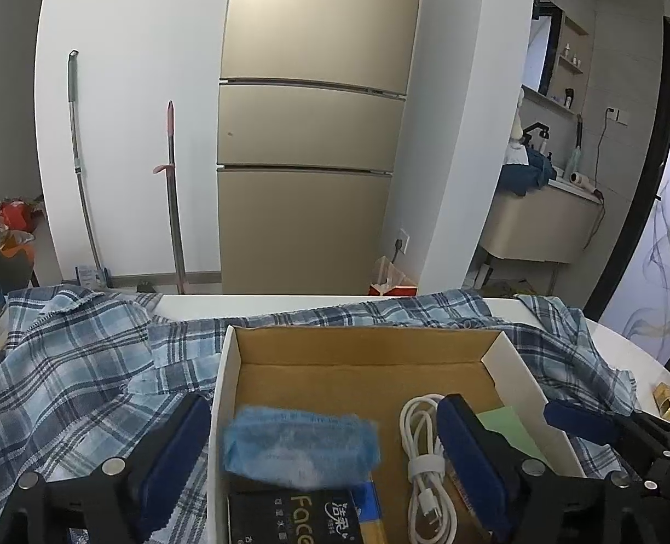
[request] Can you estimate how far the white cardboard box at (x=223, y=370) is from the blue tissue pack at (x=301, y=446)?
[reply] It comes to 7.3 cm.
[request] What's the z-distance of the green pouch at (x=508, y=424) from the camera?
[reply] Maybe 20.8 cm.
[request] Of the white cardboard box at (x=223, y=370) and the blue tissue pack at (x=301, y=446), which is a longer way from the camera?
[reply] The white cardboard box is more distant.
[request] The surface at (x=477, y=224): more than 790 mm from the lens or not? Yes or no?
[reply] Yes.
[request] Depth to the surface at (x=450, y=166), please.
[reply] That's 114.0 cm.
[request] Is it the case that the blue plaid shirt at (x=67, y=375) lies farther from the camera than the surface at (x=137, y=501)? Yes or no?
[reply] Yes.
